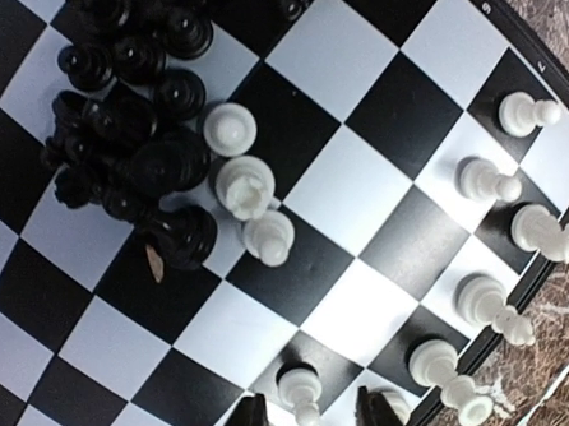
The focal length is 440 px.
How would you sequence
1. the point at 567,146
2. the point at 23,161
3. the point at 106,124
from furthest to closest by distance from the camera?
the point at 567,146 → the point at 23,161 → the point at 106,124

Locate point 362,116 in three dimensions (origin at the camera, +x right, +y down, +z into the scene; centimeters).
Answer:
(2.5, -3.1, 13.6)

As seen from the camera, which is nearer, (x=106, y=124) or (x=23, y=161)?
(x=106, y=124)

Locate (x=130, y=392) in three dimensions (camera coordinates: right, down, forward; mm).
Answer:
(-57, 67, 148)

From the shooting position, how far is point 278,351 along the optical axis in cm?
15.0

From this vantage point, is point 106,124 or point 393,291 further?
point 393,291

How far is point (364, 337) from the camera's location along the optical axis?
15.3 cm

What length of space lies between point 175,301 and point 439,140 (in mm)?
104

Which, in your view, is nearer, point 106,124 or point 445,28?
point 106,124

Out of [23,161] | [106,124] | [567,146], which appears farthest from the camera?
[567,146]

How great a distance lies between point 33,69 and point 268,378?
133 mm

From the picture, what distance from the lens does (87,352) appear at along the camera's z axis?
0.143 m

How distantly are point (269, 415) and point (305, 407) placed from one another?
17 millimetres

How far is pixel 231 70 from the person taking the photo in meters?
0.128

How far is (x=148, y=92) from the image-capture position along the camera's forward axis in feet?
0.413

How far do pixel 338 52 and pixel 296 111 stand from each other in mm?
23

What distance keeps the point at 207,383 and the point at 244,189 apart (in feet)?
0.243

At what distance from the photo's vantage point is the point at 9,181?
0.127 m

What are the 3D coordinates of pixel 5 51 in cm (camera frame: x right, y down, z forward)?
(-9.3, -5.1, 11.8)

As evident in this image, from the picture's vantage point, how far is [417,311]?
0.153m

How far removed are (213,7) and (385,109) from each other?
2.51 inches

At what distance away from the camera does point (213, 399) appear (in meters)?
0.152

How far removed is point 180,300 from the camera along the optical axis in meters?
0.142
